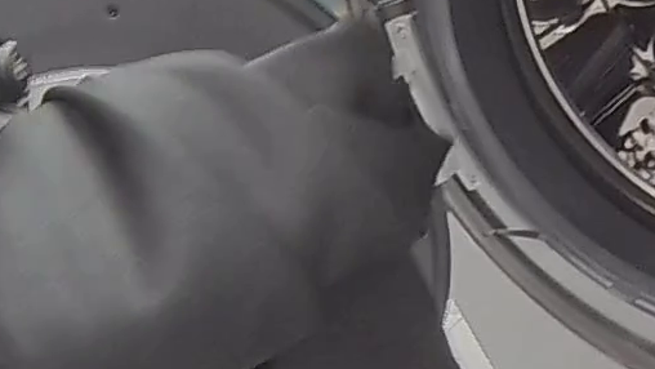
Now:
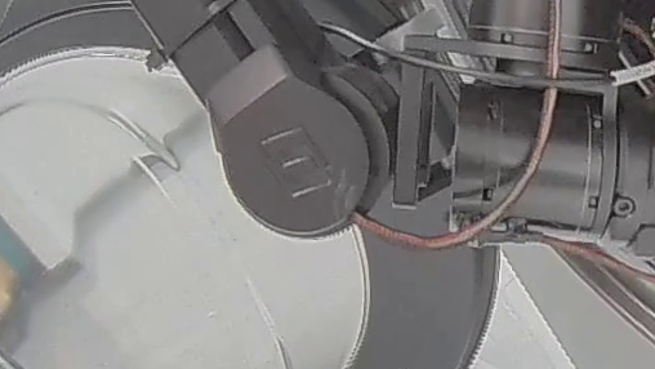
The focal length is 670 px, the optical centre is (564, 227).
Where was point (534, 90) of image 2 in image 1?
moved
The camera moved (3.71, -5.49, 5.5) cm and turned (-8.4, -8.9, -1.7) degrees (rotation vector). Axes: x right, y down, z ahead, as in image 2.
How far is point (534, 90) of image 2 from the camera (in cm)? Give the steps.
Same point in image 1: it moved, so can't triangulate
Depth ≈ 20.4 cm
